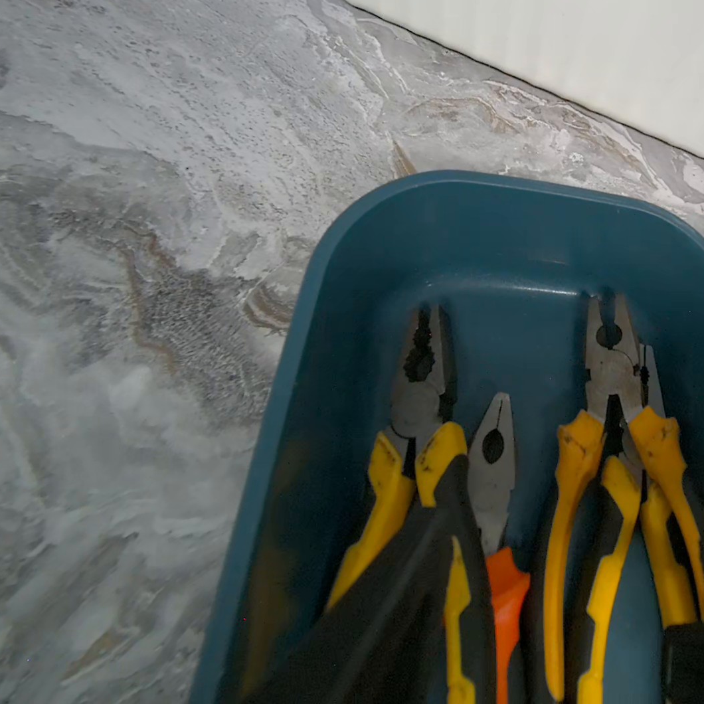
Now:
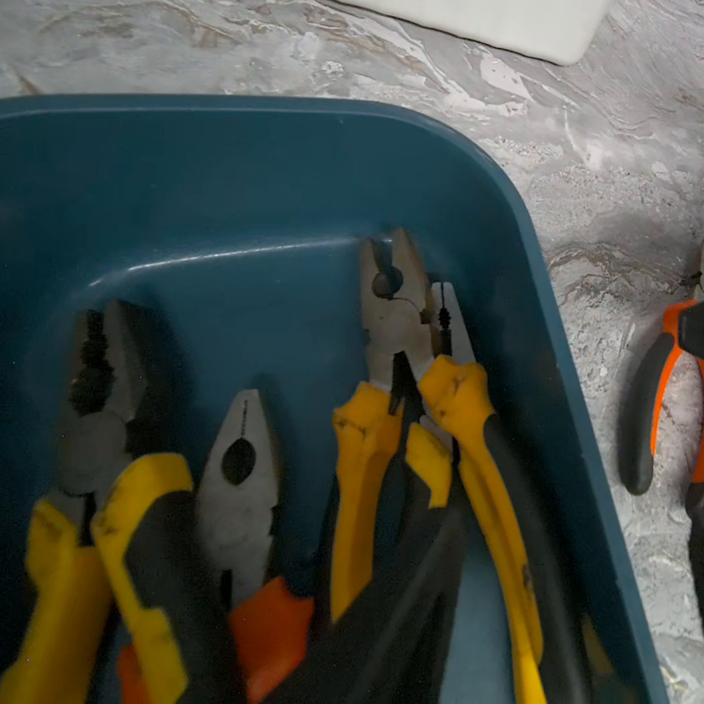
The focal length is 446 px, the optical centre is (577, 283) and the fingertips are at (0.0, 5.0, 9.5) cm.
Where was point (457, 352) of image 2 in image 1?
[653, 406]
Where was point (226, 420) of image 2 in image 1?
[488, 411]
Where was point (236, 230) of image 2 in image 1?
[505, 269]
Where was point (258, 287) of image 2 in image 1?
[513, 315]
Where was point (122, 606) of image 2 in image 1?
[431, 526]
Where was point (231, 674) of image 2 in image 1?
[488, 605]
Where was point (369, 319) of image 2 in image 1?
[591, 361]
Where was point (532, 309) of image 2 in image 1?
out of view
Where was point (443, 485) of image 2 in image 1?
[632, 517]
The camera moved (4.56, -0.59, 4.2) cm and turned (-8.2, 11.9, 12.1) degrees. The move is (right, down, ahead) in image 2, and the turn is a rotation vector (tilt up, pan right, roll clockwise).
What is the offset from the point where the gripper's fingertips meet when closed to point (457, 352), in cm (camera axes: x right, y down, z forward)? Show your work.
Same point in image 1: (653, 406)
Lens distortion: small
With the camera's turn undone = (653, 406) rotated by (8.2, -11.9, -12.1) degrees = (576, 330)
Parallax in x = 576 - 457 = 119 px
Pixels from centre = 576 - 577 = -1 px
Depth = (focal length · move right - pixels from centre · move ahead) / parallax = (446 · 4.56 - (-1) · 4.2) / 119 = (2033.76 - (-4.2)) / 119 = 2037.96 / 119 = 17.1 cm
Right of the camera = (x - centre x) · depth / focal length = (457 - 577) · 17.1 / 446 = -4.6 cm
Down from the camera = (y - centre y) · depth / focal length = (352 - 283) · 17.1 / 446 = 2.6 cm
From the fingertips = (right, down, depth) - fingertips = (-4.6, 2.6, 17.1) - (0.0, 5.0, 9.5) = (-4.6, -2.4, 7.6) cm
Between the fingers? no
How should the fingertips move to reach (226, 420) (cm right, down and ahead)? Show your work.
Same point in image 1: (488, 411)
Lens distortion: small
With the camera's turn undone = (488, 411) rotated by (8.2, -11.9, -12.1) degrees = (415, 376)
Parallax in x = 415 - 226 = 189 px
Pixels from centre = 415 - 577 = -162 px
Depth = (focal length · move right - pixels from centre · move ahead) / parallax = (446 · 4.56 - (-162) · 4.2) / 189 = (2033.76 - (-680.4)) / 189 = 2714.16 / 189 = 14.4 cm
Right of the camera ≈ -11.4 cm
Down from the camera ≈ 4.1 cm
From the fingertips = (right, down, depth) - fingertips = (-11.4, 4.1, 14.4) - (0.0, 5.0, 9.5) = (-11.4, -0.9, 4.9) cm
Between the fingers? no
